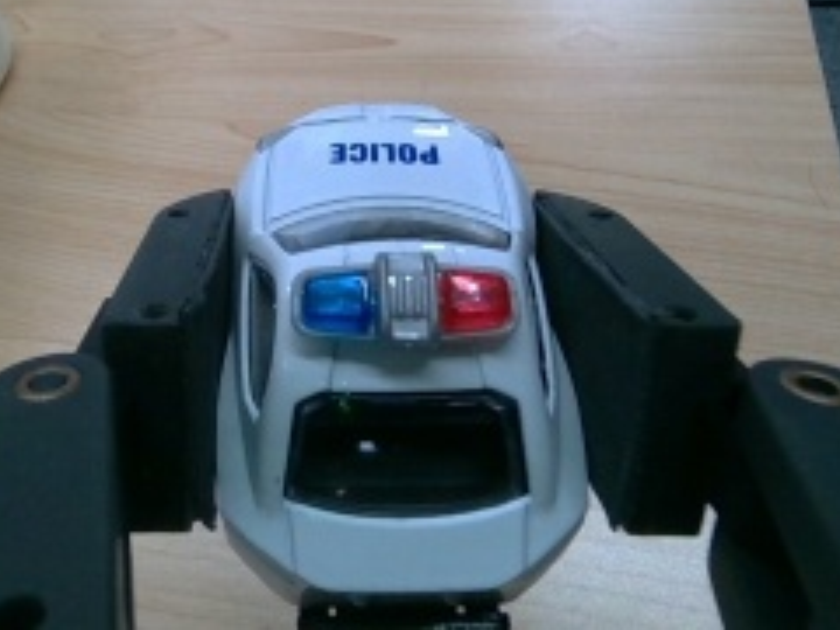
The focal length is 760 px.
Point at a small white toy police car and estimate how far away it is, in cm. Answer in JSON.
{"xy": [404, 463], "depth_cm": 7.7}
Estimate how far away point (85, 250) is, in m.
0.266
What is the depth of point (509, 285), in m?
0.084
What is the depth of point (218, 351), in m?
0.085
